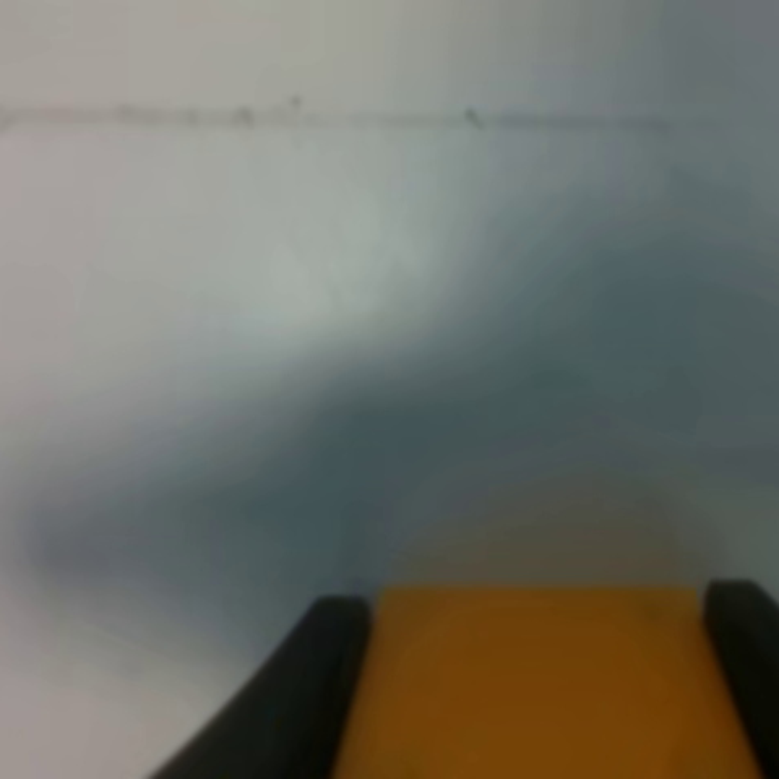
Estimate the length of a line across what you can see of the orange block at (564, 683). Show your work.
True size ~ 3.9 cm
Opposite edges: (361, 683), (723, 683)
Size in pixels = 723 - 361 = 362 px
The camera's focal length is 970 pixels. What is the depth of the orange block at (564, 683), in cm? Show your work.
Distance = focal length * true size / size in pixels = 970 * 3.9 / 362 = 10.5 cm
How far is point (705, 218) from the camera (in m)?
0.114
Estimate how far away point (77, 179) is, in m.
0.116
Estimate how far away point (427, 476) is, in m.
0.124
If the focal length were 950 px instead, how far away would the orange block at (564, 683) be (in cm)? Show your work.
Distance = focal length * true size / size in pixels = 950 * 3.9 / 362 = 10.2 cm
